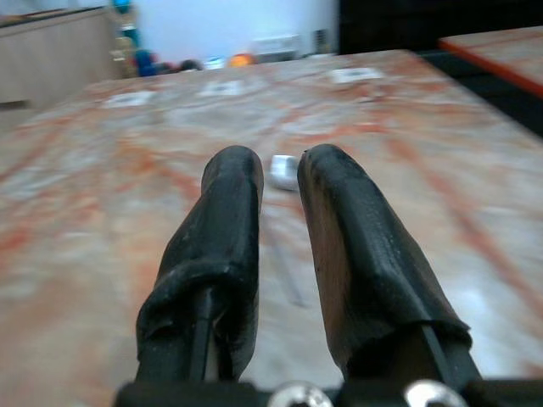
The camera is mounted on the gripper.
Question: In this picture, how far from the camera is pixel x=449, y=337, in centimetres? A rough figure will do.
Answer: Roughly 7 centimetres

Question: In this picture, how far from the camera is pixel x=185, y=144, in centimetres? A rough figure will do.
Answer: Roughly 55 centimetres

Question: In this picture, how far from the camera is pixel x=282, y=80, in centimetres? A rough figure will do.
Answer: Roughly 84 centimetres

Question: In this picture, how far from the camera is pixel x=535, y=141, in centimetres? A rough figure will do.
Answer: Roughly 41 centimetres

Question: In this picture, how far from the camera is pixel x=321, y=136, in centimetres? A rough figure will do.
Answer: Roughly 50 centimetres

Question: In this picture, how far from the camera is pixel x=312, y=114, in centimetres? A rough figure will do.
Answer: Roughly 58 centimetres

